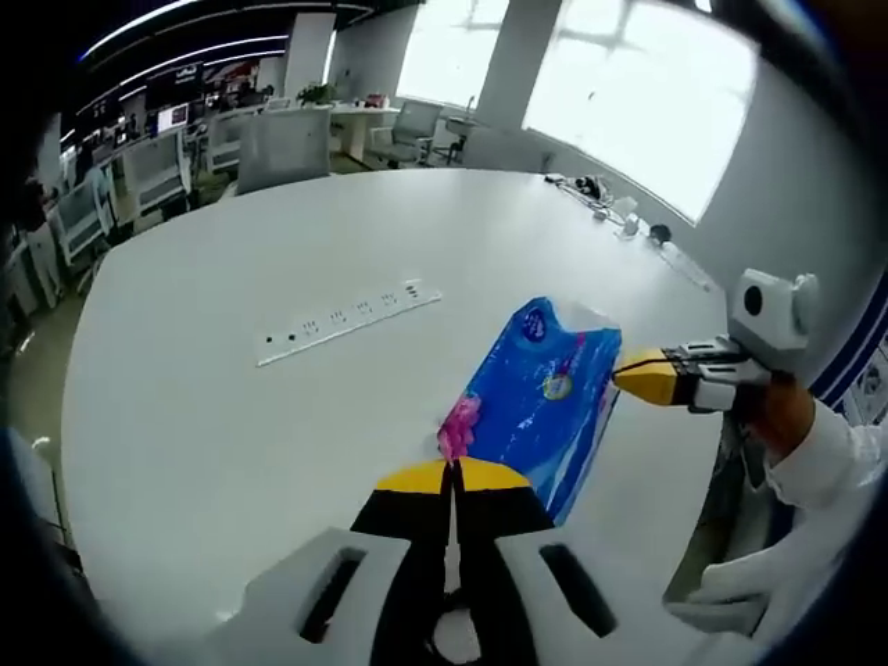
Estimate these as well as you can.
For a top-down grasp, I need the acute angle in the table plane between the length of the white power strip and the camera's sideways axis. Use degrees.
About 38 degrees
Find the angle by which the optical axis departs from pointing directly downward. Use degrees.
About 44 degrees
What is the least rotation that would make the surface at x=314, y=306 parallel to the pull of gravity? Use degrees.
About 90 degrees
